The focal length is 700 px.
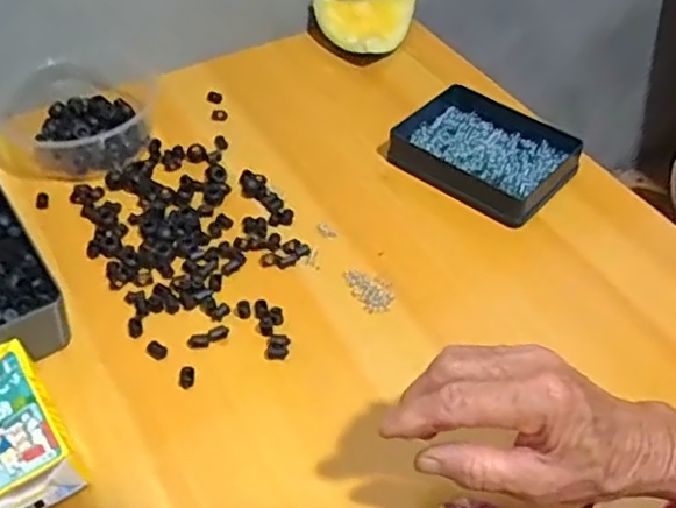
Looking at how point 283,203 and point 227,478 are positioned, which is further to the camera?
point 283,203

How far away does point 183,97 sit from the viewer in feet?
2.419

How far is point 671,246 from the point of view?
1.914 feet

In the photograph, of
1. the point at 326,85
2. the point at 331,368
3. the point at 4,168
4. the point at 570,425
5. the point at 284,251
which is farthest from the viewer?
the point at 326,85

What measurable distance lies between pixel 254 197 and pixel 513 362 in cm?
34.6

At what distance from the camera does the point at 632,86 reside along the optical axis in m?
1.394

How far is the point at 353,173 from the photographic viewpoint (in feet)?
2.157

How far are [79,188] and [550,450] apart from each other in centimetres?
48.3

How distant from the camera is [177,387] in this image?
495 millimetres

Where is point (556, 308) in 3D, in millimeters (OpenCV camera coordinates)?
(176, 44, 551)

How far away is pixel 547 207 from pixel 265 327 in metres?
0.264

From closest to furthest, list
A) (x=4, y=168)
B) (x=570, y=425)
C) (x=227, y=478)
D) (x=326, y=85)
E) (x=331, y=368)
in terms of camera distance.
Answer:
(x=570, y=425) < (x=227, y=478) < (x=331, y=368) < (x=4, y=168) < (x=326, y=85)

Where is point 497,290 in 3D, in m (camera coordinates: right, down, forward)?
(0.130, 0.030, 0.558)

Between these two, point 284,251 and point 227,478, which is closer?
point 227,478

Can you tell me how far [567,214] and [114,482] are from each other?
41.4 centimetres

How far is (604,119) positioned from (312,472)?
1.260 metres

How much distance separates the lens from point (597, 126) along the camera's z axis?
1507 millimetres

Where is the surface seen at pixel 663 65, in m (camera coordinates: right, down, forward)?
(0.631, -0.362, 1.337)

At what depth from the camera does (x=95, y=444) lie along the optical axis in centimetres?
47.3

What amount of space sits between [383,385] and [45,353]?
0.246 metres

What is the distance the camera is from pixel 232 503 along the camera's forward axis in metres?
0.438

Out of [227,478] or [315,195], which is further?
[315,195]

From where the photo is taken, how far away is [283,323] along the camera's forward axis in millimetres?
525
